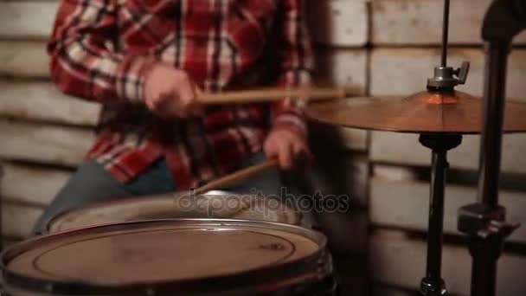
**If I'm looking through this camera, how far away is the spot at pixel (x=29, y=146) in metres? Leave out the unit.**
2.20

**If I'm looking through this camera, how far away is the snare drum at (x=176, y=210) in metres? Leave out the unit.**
1.49

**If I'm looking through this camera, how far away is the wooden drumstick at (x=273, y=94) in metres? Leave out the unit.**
1.60

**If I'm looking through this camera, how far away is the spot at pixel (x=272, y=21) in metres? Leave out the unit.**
1.80

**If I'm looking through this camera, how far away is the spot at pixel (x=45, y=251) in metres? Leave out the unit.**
1.24

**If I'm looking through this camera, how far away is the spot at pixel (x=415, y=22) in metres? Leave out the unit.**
1.76

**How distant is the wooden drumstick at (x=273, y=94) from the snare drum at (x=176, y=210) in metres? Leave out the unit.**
0.26

